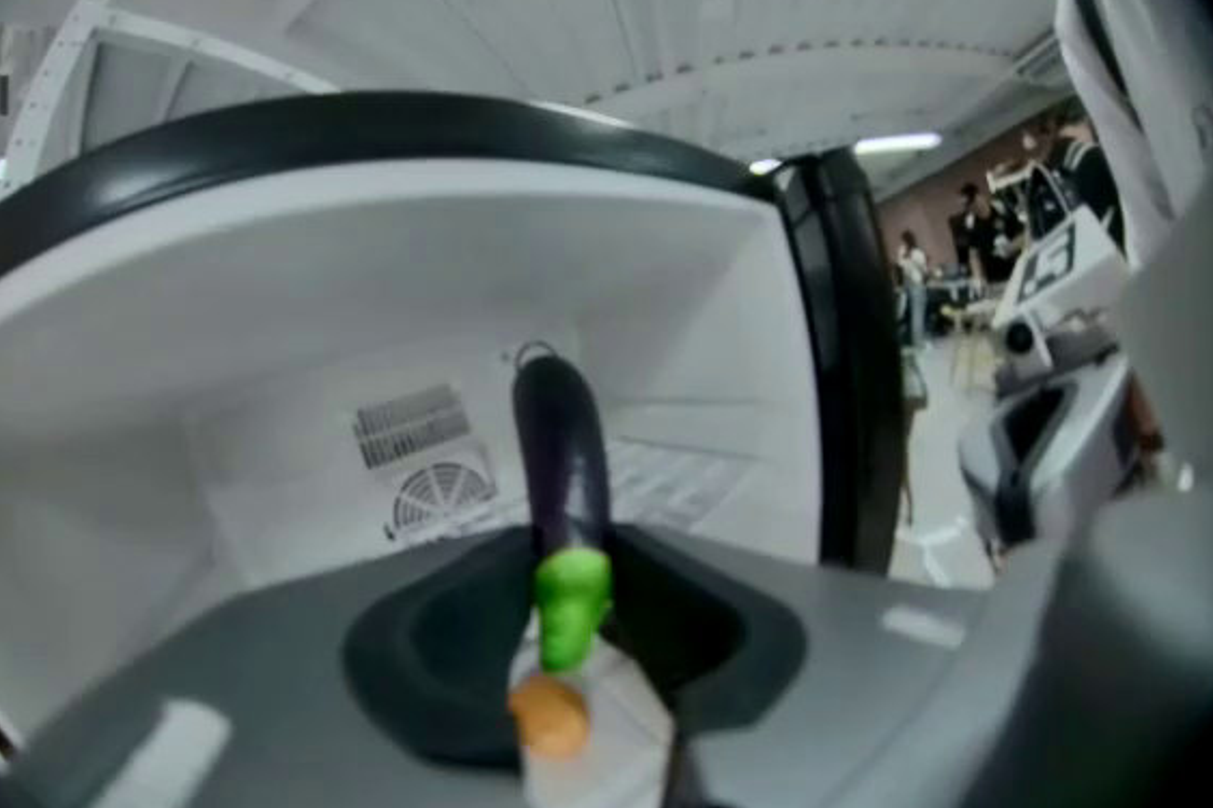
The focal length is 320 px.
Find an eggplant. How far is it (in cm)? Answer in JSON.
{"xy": [572, 528], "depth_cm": 9.8}
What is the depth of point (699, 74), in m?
1.740
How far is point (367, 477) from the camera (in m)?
0.217
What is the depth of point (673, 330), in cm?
22.7
